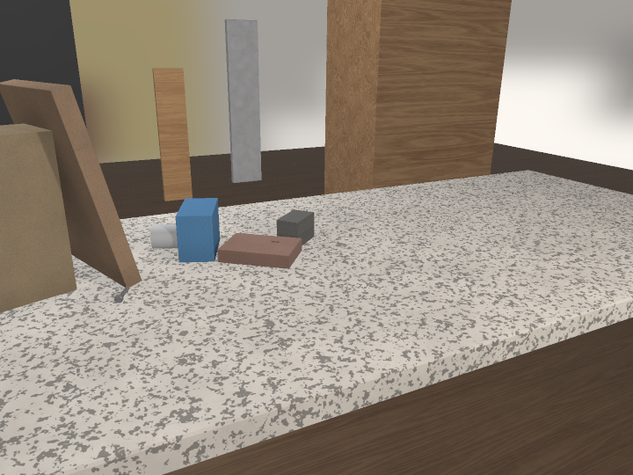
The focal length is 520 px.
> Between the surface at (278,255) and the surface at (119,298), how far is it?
8.0 inches
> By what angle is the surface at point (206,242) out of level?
90°
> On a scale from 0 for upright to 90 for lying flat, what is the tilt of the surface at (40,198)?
0°
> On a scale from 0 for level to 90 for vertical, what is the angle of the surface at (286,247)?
0°
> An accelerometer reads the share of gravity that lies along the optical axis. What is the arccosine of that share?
71°
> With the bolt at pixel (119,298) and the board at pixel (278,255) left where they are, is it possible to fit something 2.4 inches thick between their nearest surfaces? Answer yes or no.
yes
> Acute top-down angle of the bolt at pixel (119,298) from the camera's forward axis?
0°
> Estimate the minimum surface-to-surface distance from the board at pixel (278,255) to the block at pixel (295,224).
0.2 inches
